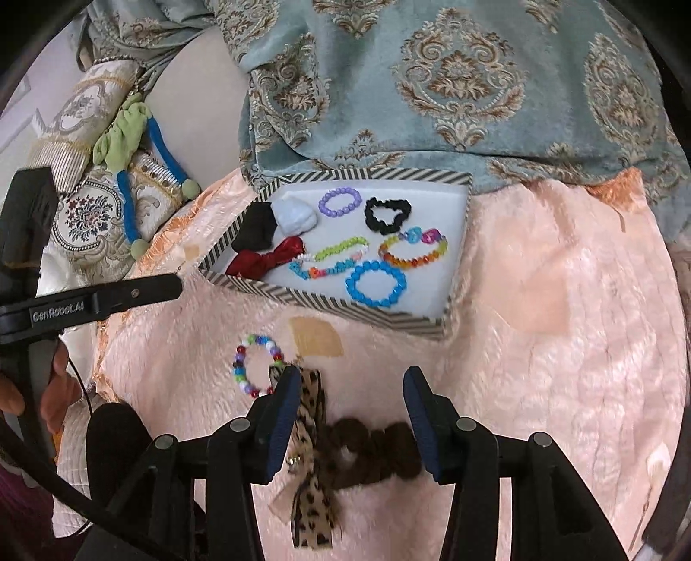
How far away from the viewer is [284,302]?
11.55 inches

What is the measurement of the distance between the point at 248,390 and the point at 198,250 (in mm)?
352

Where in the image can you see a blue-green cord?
(126, 198)

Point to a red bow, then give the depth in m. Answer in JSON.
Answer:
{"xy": [268, 258], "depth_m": 0.321}

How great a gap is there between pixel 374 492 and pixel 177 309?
1.151 ft

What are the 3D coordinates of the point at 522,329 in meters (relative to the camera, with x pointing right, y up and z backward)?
(0.153, -0.020, -0.197)

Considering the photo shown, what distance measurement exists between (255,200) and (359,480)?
0.424m

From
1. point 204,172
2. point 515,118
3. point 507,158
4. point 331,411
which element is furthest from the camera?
point 204,172

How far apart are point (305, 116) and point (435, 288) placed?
1.449 ft

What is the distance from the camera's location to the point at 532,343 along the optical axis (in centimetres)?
18.6

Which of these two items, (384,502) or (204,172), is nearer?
(384,502)

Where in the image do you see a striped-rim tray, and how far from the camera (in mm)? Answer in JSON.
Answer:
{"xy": [328, 304], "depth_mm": 247}

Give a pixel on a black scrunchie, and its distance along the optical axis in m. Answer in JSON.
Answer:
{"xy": [387, 214], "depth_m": 0.334}

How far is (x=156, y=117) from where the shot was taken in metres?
0.547

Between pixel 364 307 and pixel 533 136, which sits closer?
pixel 364 307

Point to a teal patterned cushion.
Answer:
(432, 77)

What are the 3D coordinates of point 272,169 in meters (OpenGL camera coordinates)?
(-0.160, 0.290, -0.494)

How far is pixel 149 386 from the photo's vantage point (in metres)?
0.282

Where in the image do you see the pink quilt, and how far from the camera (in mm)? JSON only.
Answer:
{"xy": [561, 345], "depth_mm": 174}

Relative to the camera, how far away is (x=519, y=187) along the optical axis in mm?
282

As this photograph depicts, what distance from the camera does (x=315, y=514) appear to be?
13.4cm

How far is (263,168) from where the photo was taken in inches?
19.34

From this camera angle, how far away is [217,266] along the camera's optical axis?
363 mm
